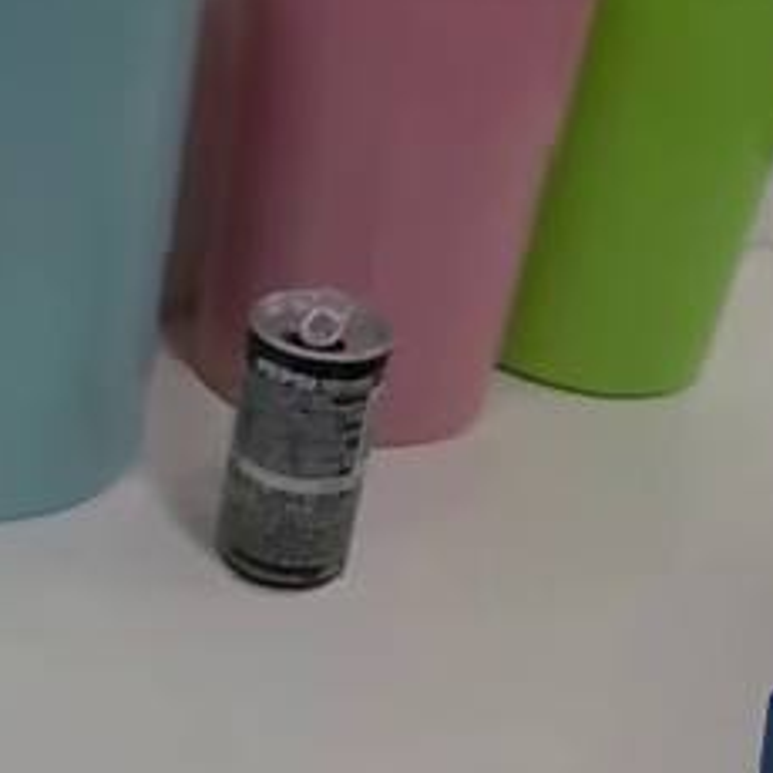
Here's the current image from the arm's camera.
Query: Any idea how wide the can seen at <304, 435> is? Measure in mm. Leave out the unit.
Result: 49
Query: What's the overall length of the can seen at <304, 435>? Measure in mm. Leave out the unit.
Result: 113
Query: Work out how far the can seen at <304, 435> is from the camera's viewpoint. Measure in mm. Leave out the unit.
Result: 468
